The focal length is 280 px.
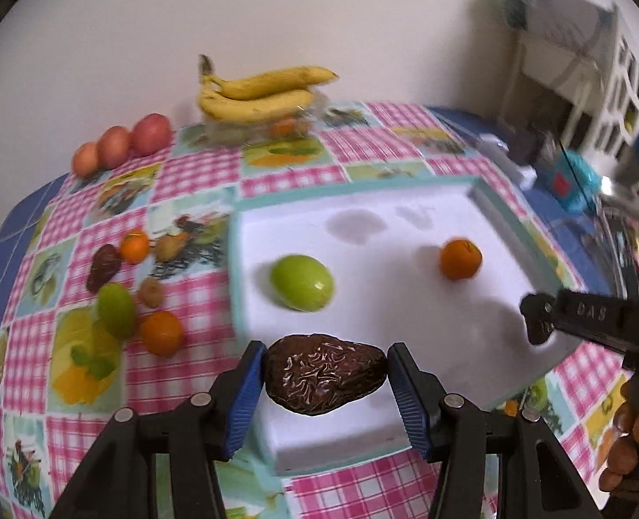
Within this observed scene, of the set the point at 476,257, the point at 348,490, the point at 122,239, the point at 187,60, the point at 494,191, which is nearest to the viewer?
the point at 348,490

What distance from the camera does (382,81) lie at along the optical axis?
47.3cm

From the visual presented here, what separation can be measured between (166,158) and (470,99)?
0.682 metres

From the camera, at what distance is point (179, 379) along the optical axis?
176 mm

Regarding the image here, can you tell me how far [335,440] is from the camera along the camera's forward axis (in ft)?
0.497

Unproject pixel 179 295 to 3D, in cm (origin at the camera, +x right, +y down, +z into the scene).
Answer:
(-12.6, 3.1, 22.2)

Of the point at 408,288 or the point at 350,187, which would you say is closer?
the point at 408,288

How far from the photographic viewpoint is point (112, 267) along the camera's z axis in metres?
0.222

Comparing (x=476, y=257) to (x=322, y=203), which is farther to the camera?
(x=322, y=203)

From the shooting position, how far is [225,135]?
35.3 cm

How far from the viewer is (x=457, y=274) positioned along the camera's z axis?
0.700 feet

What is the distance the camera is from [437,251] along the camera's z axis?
252mm

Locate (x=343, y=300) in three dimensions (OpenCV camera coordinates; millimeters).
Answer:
(19, 33, 218)

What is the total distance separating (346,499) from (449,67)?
2.400 feet

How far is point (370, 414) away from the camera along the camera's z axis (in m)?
0.162

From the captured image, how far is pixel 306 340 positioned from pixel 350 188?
0.199 metres

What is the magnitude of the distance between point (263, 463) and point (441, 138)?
1.670 ft

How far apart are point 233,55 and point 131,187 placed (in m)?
0.294

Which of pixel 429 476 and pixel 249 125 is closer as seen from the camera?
pixel 429 476

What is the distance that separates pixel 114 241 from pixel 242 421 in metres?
0.304

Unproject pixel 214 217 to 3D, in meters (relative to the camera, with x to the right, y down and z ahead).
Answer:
(-0.114, -0.047, 0.282)

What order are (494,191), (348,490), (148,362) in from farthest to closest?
(494,191), (148,362), (348,490)

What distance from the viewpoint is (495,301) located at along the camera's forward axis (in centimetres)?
21.5
